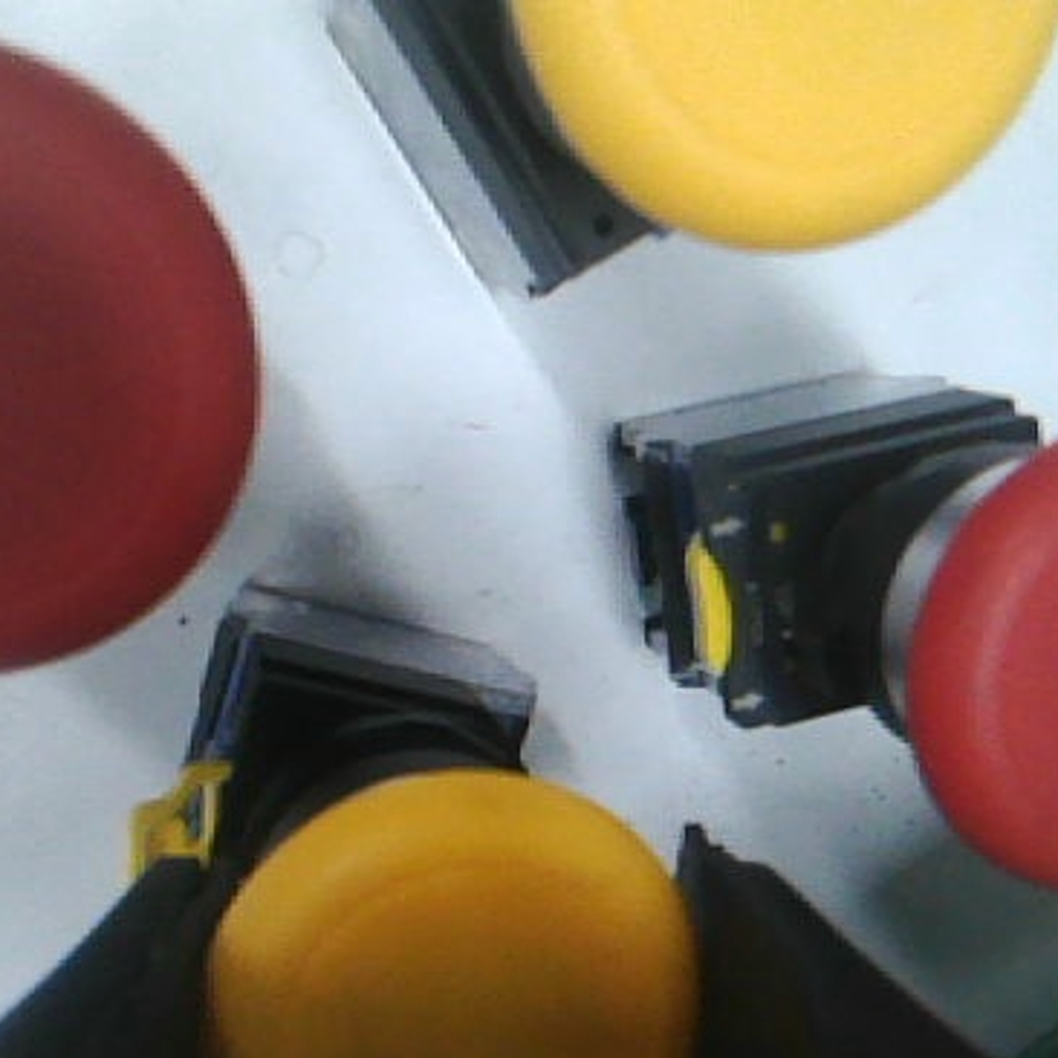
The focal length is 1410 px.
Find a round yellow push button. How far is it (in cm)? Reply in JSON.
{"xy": [455, 969], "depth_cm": 10.3}
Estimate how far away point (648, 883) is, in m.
0.108
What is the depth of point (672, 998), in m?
0.108
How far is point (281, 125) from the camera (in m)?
0.156
